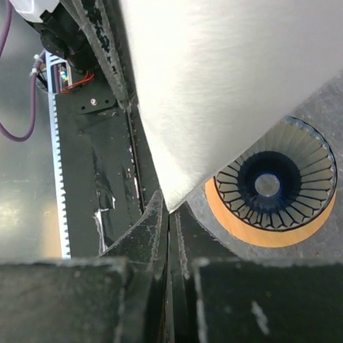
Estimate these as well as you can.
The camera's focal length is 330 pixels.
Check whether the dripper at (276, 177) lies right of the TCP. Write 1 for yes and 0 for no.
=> 1
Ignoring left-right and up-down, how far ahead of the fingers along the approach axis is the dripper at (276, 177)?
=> 113 mm
